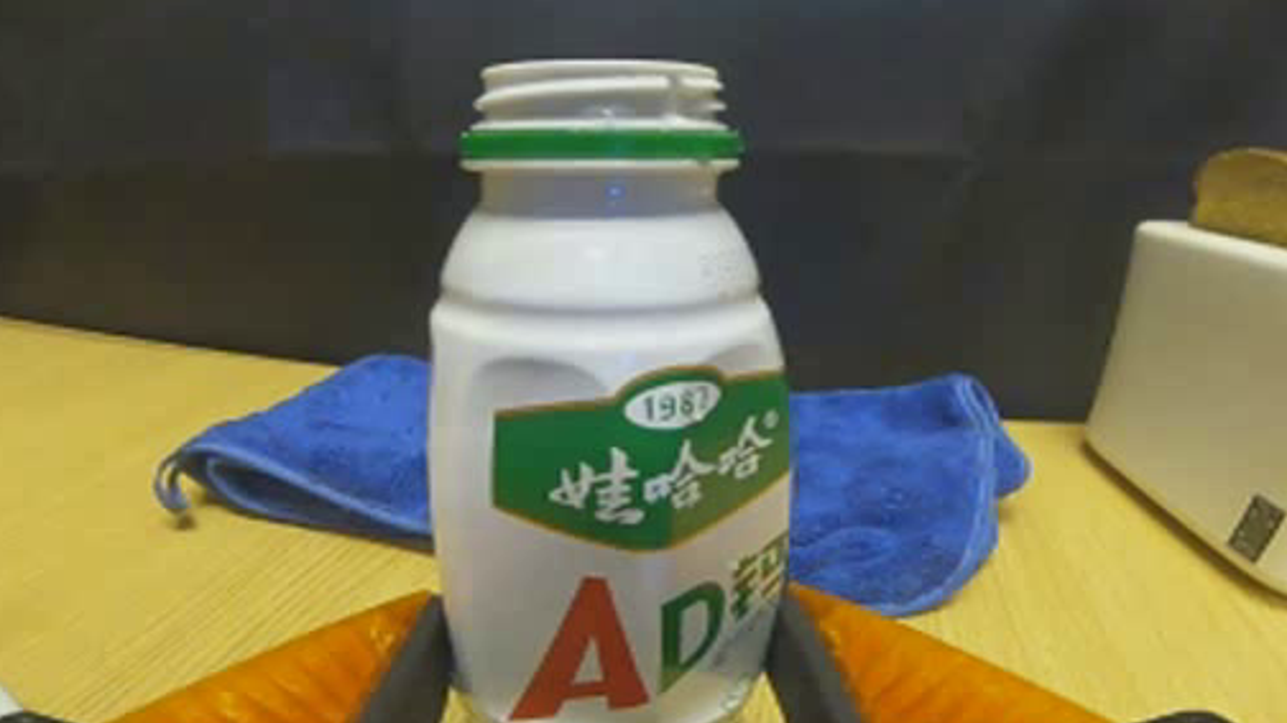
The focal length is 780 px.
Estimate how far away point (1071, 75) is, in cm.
33.6
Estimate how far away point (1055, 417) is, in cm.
41.2
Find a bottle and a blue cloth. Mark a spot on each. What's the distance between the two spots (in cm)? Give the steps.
Bottle: at (606, 343), depth ~ 9.9 cm
Blue cloth: at (333, 491), depth ~ 30.2 cm
Gap across the image ~ 11.9 cm
Depth gap = 30.2 - 9.9 = 20.3 cm
Straight-line distance = sqrt(gap across the image**2 + depth gap**2) = sqrt(11.9**2 + 20.3**2) = 23.5 cm
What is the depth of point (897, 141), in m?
0.385
